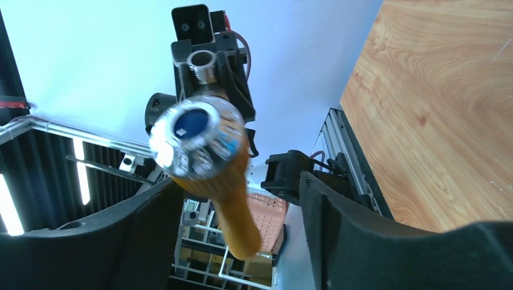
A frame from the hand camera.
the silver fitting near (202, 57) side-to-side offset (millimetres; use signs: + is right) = -30
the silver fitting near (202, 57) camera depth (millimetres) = 177
